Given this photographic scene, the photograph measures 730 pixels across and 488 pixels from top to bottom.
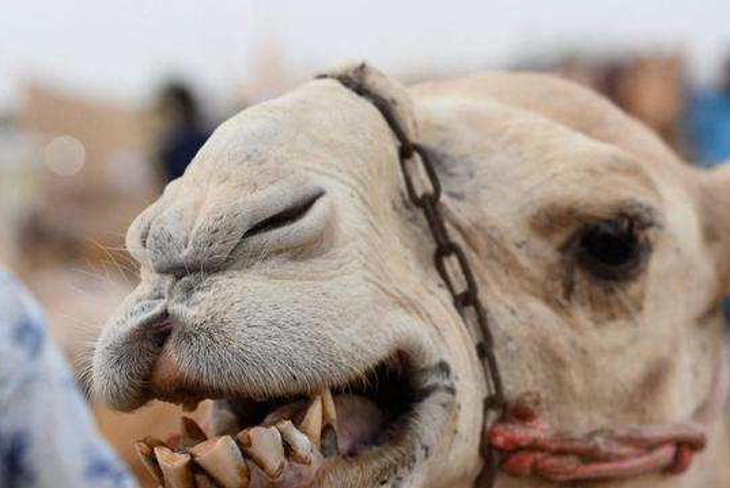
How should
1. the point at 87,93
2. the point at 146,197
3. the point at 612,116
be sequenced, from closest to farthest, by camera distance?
the point at 612,116 → the point at 146,197 → the point at 87,93

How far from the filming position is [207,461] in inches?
43.0

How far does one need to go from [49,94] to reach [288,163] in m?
26.8

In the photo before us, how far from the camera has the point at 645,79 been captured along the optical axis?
49.5ft

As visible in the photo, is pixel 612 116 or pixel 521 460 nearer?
pixel 521 460

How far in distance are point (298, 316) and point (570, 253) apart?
0.52 meters

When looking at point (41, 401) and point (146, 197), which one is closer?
point (41, 401)

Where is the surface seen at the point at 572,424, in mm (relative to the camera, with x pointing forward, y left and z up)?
(1536, -232, -203)

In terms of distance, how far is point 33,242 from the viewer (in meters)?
14.9

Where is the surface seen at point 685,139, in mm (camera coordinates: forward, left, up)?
(15880, -3623, 1176)

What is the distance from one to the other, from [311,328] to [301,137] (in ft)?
0.76

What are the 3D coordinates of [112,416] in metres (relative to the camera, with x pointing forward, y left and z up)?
(4.57, 0.87, -0.59)

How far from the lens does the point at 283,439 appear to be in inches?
44.6

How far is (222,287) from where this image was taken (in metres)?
1.13

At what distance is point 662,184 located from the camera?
5.75 feet

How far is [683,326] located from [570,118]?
299 millimetres

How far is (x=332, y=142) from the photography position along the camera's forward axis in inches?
52.1

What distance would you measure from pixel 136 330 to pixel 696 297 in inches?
35.1

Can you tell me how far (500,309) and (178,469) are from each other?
0.49 m

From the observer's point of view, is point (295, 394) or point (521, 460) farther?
point (521, 460)

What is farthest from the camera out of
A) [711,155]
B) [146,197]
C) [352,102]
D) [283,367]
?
[146,197]

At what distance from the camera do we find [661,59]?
16283 millimetres

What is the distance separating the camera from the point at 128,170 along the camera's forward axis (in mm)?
24748
